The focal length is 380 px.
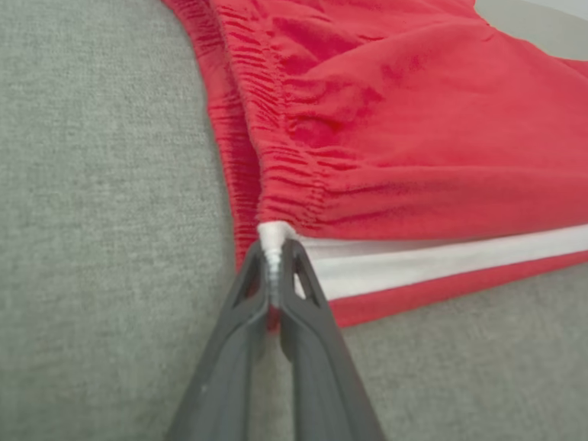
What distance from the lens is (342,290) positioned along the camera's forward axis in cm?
11.3

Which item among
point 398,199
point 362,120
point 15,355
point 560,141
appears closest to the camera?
point 15,355

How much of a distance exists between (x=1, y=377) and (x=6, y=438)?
1.2cm

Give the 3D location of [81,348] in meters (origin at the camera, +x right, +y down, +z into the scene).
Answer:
(-0.049, 0.030, 0.084)

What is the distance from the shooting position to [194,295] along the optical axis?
0.322 ft

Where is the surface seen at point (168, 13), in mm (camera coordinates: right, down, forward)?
(-55, -90, 156)

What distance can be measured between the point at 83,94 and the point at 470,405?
0.510 feet

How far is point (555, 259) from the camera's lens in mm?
156

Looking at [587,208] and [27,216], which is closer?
[27,216]

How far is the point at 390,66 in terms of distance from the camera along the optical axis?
163mm

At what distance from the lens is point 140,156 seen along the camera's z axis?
11.2 cm

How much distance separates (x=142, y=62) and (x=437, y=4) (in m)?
0.191

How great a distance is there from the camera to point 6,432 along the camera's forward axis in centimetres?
7.2

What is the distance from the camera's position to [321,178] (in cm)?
11.8

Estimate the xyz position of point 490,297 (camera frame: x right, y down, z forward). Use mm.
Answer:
(69, 27, 136)

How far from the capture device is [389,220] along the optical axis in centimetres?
13.0

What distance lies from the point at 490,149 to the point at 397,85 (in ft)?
0.162

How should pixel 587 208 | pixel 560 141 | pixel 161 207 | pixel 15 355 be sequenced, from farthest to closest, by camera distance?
pixel 560 141 → pixel 587 208 → pixel 161 207 → pixel 15 355

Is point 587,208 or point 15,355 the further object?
point 587,208

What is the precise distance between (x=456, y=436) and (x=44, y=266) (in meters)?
0.120

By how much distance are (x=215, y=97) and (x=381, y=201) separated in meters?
0.069

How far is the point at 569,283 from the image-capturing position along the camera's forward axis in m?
0.155

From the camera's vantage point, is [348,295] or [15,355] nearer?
[15,355]
